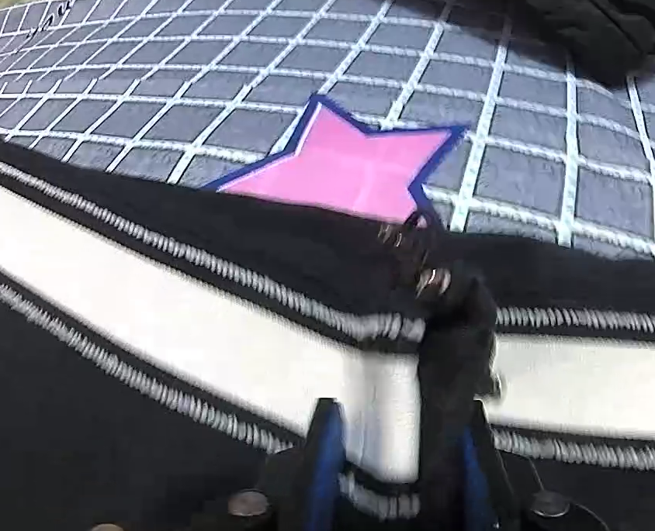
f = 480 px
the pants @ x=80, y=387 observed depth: 0.13 m
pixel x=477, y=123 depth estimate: 0.21 m
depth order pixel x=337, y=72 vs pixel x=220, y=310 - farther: pixel x=337, y=72
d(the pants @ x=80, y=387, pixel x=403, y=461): 0.10 m
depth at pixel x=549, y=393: 0.12 m
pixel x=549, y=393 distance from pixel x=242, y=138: 0.18 m
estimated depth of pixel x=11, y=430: 0.12 m
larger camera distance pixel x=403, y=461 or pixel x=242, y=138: pixel x=242, y=138
